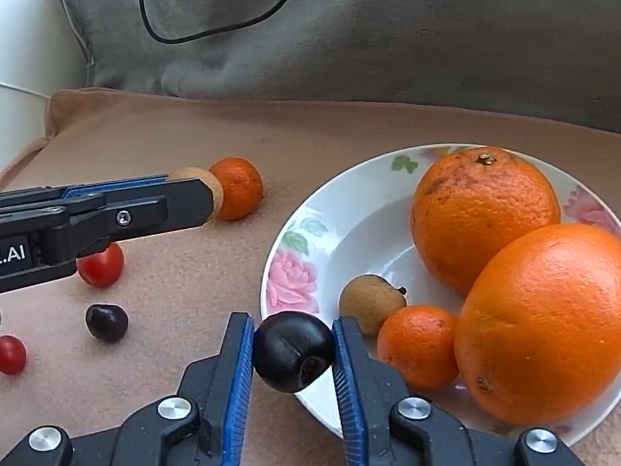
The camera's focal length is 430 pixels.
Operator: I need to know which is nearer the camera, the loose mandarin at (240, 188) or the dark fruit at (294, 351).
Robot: The nearer one is the dark fruit.
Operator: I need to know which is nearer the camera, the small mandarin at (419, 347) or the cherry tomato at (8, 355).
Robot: The nearer one is the small mandarin.
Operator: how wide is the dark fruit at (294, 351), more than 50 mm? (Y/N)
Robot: N.
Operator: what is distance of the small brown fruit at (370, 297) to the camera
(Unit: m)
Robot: I'd say 0.178 m.
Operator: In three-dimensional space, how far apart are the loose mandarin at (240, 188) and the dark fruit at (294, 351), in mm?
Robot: I get 166 mm.
